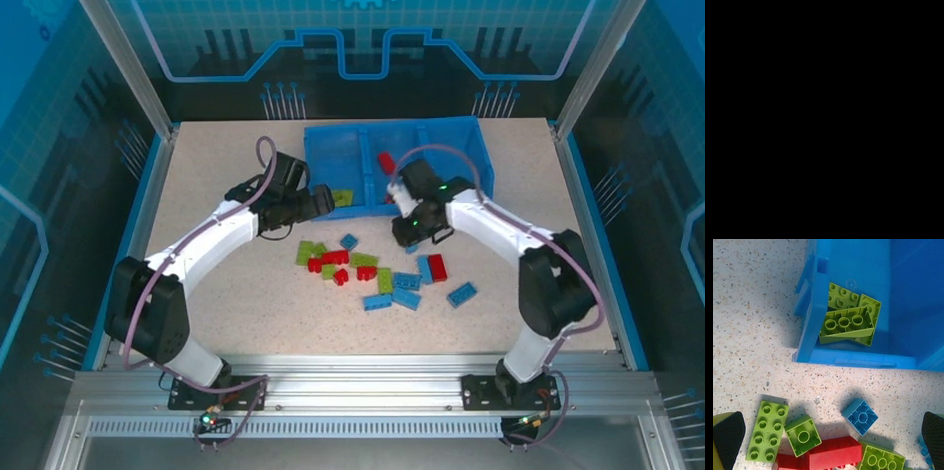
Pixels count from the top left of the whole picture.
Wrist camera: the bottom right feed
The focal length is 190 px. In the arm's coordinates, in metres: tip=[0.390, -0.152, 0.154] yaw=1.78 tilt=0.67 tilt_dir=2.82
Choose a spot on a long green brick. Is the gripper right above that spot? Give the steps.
Long green brick: pixel (767, 431)
Where the gripper would land: (790, 393)
Error right in the image ≈ -0.026 m
Error up in the image ≈ -0.040 m
Image right, in the arm's axes = (cos(yaw), sin(yaw)) = (cos(1.78), sin(1.78)) = (-0.208, 0.978)
Image up, in the arm's axes = (-sin(yaw), cos(yaw)) = (-0.978, -0.208)
Move = error right × image right + error up × image up = -0.026 × (-0.208, 0.978) + (-0.040) × (-0.978, -0.208) = (0.045, -0.017) m
Goal = tip + move = (0.390, -0.152) + (0.045, -0.017) = (0.435, -0.169) m
Distance to move = √(0.045² + (-0.017)²) = 0.048 m
Lined up (within 0.02 m)? 0.048 ≥ 0.02, so no
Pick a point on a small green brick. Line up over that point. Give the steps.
Small green brick: pixel (803, 434)
Where the gripper would land: (790, 393)
Error right in the image ≈ 0.013 m
Error up in the image ≈ -0.045 m
Image right, in the arm's axes = (cos(yaw), sin(yaw)) = (cos(1.78), sin(1.78)) = (-0.208, 0.978)
Image up, in the arm's axes = (-sin(yaw), cos(yaw)) = (-0.978, -0.208)
Move = error right × image right + error up × image up = 0.013 × (-0.208, 0.978) + (-0.045) × (-0.978, -0.208) = (0.041, 0.022) m
Goal = tip + move = (0.390, -0.152) + (0.041, 0.022) = (0.431, -0.130) m
Distance to move = √(0.041² + 0.022²) = 0.047 m
Lined up before the move (within 0.02 m)? 0.047 ≥ 0.02, so no
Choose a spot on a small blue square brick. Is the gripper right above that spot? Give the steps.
Small blue square brick: pixel (860, 416)
Where the gripper would land: (790, 393)
Error right in the image ≈ 0.085 m
Error up in the image ≈ -0.031 m
Image right, in the arm's axes = (cos(yaw), sin(yaw)) = (cos(1.78), sin(1.78)) = (-0.208, 0.978)
Image up, in the arm's axes = (-sin(yaw), cos(yaw)) = (-0.978, -0.208)
Move = error right × image right + error up × image up = 0.085 × (-0.208, 0.978) + (-0.031) × (-0.978, -0.208) = (0.013, 0.090) m
Goal = tip + move = (0.390, -0.152) + (0.013, 0.090) = (0.403, -0.062) m
Distance to move = √(0.013² + 0.090²) = 0.091 m
Lined up (within 0.02 m)? 0.091 ≥ 0.02, so no
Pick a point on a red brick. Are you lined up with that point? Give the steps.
Red brick: pixel (826, 456)
Where the gripper would land: (790, 393)
Error right in the image ≈ 0.036 m
Error up in the image ≈ -0.066 m
Image right, in the arm's axes = (cos(yaw), sin(yaw)) = (cos(1.78), sin(1.78)) = (-0.208, 0.978)
Image up, in the arm's axes = (-sin(yaw), cos(yaw)) = (-0.978, -0.208)
Move = error right × image right + error up × image up = 0.036 × (-0.208, 0.978) + (-0.066) × (-0.978, -0.208) = (0.057, 0.049) m
Goal = tip + move = (0.390, -0.152) + (0.057, 0.049) = (0.447, -0.103) m
Distance to move = √(0.057² + 0.049²) = 0.075 m
Lined up (within 0.02 m)? 0.075 ≥ 0.02, so no
